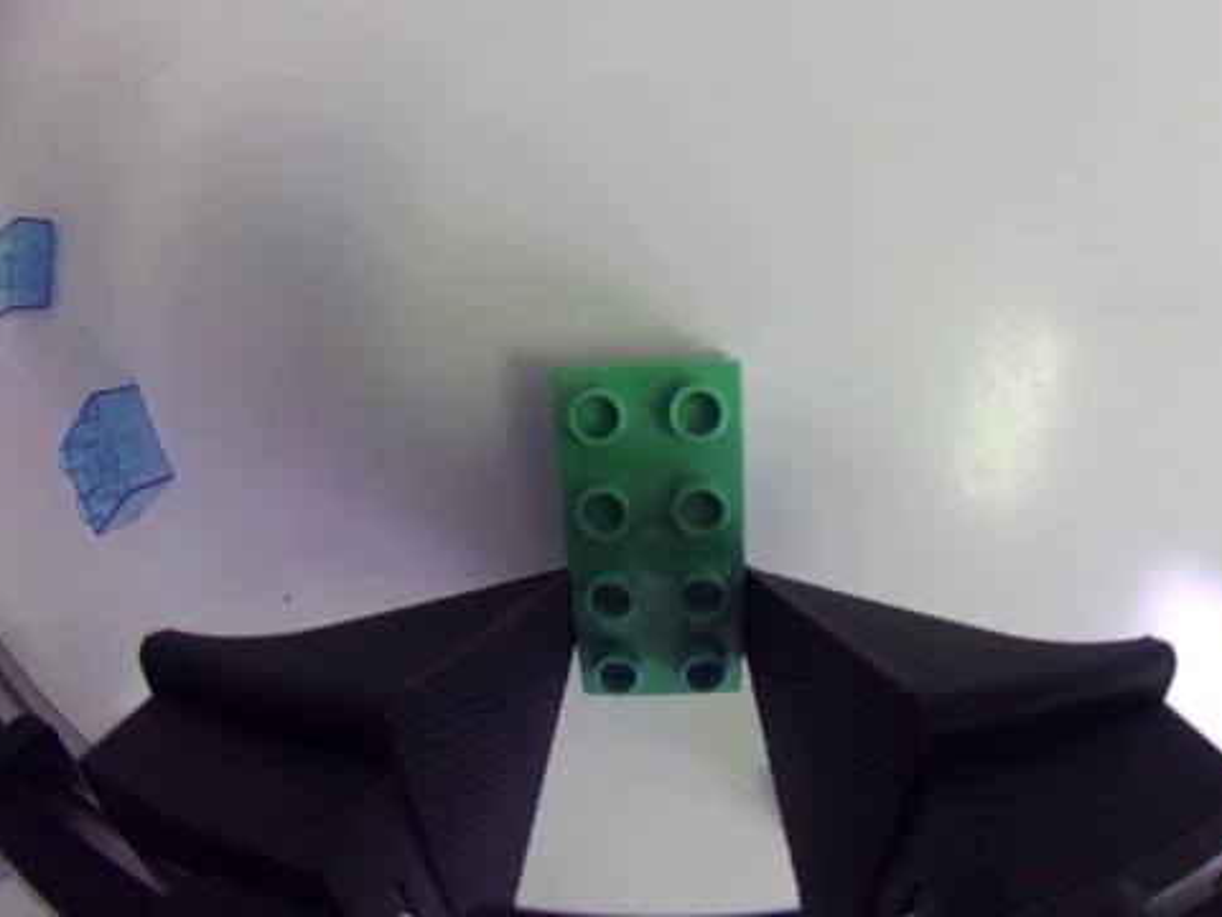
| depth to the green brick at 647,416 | 9.7 cm. |
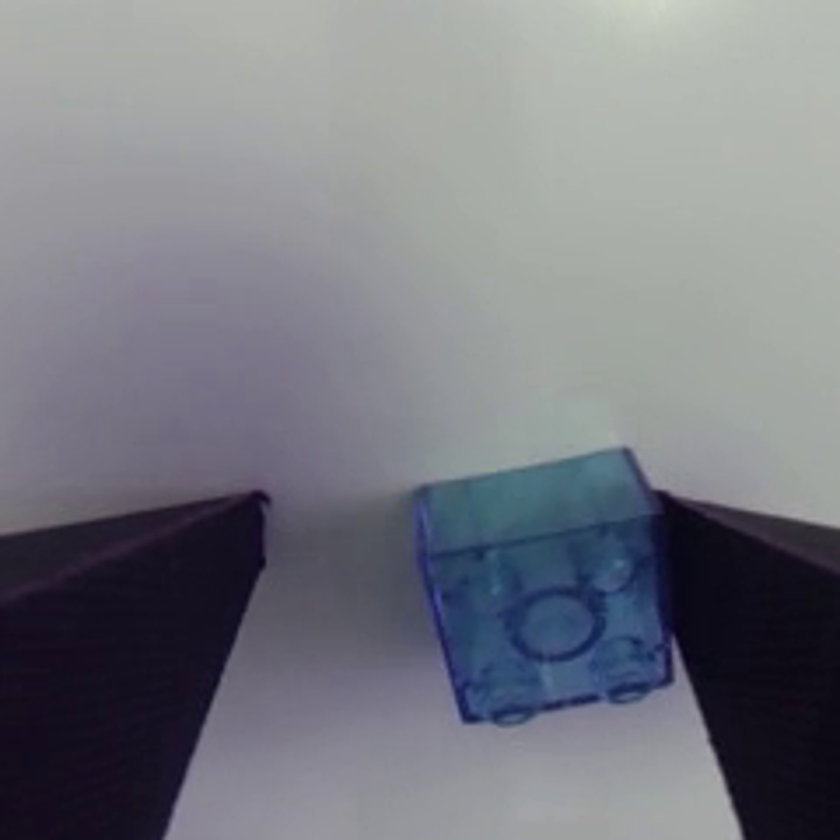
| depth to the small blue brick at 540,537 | 10.3 cm. |
